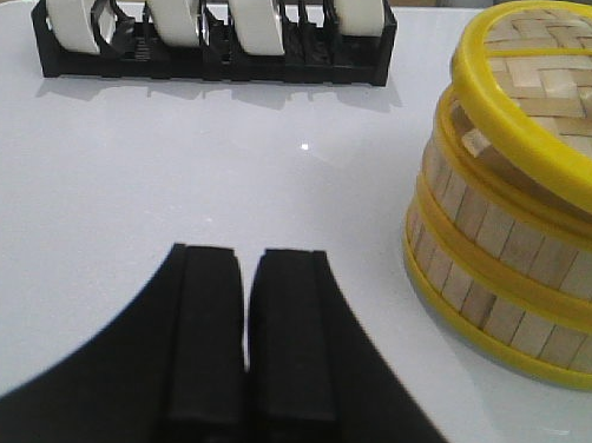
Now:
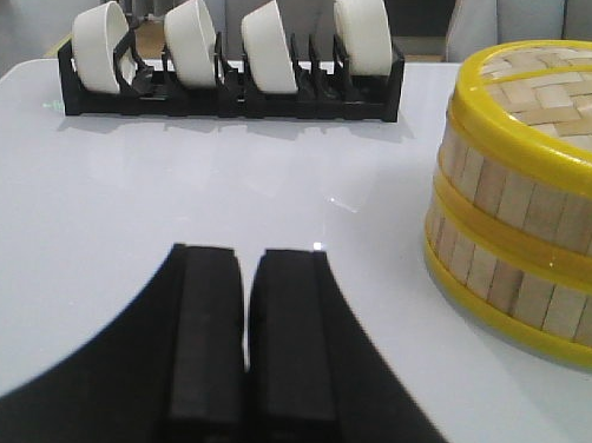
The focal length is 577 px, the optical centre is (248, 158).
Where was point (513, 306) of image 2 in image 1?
[484, 322]
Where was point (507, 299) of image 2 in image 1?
[479, 315]
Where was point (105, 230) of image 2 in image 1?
[89, 221]
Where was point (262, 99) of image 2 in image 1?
[248, 61]
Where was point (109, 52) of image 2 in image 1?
[85, 12]
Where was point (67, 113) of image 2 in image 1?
[45, 75]
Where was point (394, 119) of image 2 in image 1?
[383, 83]
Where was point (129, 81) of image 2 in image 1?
[108, 40]
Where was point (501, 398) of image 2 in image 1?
[466, 413]
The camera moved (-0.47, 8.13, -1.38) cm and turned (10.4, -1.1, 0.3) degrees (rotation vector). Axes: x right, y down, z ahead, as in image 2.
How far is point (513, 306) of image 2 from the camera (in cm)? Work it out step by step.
Same point in image 1: (484, 322)
Lens distortion: small
With the camera's turn undone = (484, 322) rotated by (-10.4, 1.1, -0.3) degrees = (516, 443)
Disparity in y = 443 - 306 = 137 px
Pixels from centre = 443 - 158 = 285 px
Depth = (focal length · move down - pixels from centre · move ahead) / disparity = (577 · 8.13 - 285 · (-1.38)) / 137 = (4691.01 - (-393.3)) / 137 = 5084.31 / 137 = 37.1 cm
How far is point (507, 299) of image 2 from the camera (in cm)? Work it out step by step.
Same point in image 1: (479, 315)
Lens distortion: small
With the camera's turn undone = (479, 315) rotated by (-10.4, 1.1, -0.3) degrees = (510, 435)
Disparity in y = 435 - 299 = 136 px
Pixels from centre = 435 - 158 = 277 px
Depth = (focal length · move down - pixels from centre · move ahead) / disparity = (577 · 8.13 - 277 · (-1.38)) / 136 = (4691.01 - (-382.26)) / 136 = 5073.27 / 136 = 37.3 cm
